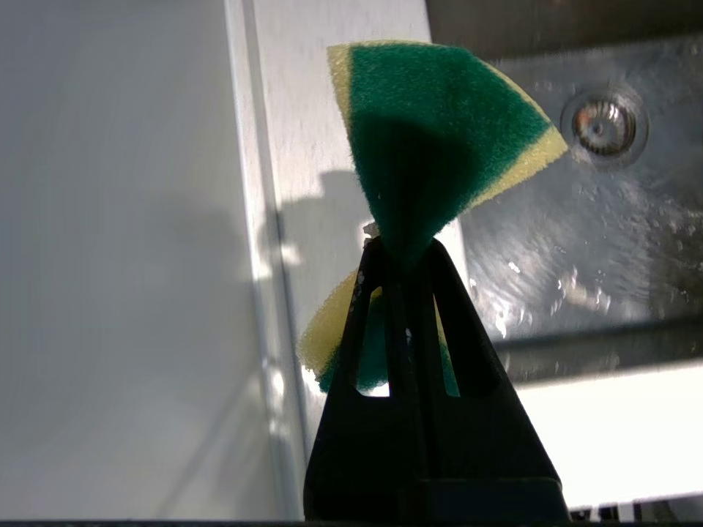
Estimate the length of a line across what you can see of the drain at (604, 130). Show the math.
True size ≈ 11.7 cm
Edge pixels: (598, 89), (610, 168)
Apparent size = sqrt((610 - 598)^2 + (168 - 89)^2) = 80 px
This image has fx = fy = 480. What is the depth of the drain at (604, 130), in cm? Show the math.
Depth = focal length * true size / apparent size = 480 * 11.7 / 80 = 70.2 cm
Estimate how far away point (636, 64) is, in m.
0.66
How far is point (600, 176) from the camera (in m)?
0.65
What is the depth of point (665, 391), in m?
0.39
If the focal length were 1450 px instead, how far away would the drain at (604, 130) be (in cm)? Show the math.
Depth = focal length * true size / apparent size = 1450 * 11.7 / 80 = 212.1 cm
